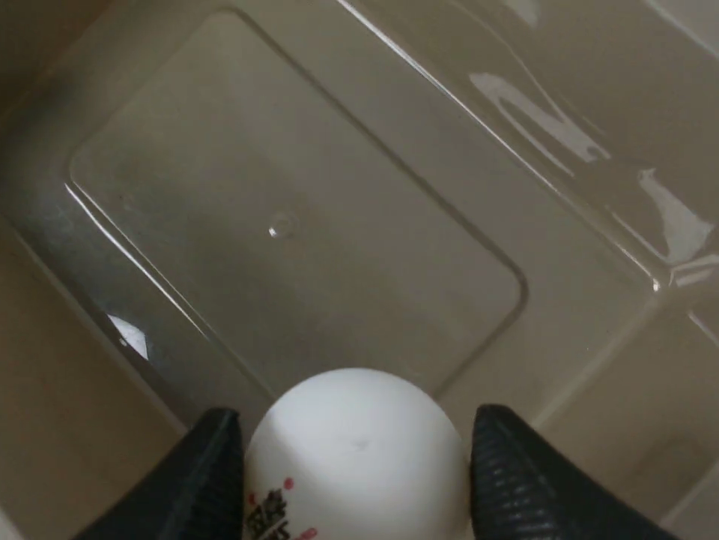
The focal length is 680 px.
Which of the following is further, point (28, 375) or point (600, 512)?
point (28, 375)

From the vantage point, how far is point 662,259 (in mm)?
242

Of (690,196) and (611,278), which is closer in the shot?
(690,196)

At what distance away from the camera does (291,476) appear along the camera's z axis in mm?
97

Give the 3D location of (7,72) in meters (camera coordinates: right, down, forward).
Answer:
(-0.144, -0.081, 0.276)

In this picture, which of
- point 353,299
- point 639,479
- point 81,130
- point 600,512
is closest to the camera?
point 600,512

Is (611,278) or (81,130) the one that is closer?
(611,278)

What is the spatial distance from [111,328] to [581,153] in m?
0.187

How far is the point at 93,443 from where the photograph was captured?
218mm

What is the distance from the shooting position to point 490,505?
10.5 cm

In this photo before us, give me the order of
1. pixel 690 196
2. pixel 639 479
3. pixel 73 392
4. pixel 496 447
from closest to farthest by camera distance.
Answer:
pixel 496 447, pixel 639 479, pixel 690 196, pixel 73 392

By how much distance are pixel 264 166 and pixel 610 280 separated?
0.449 feet

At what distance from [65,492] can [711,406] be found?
17.6 cm

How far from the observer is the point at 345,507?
94 millimetres

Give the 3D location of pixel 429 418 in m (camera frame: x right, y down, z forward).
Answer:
(0.011, 0.023, 0.108)

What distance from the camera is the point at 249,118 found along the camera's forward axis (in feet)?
0.898

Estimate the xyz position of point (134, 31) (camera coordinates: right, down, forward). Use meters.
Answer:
(-0.095, -0.101, 0.287)

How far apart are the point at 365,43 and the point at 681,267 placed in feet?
0.472

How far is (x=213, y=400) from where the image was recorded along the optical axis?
257 mm

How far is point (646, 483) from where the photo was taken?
168mm

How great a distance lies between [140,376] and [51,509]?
0.271 ft

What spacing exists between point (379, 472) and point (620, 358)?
169 millimetres

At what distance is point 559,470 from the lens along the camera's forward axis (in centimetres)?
9.3
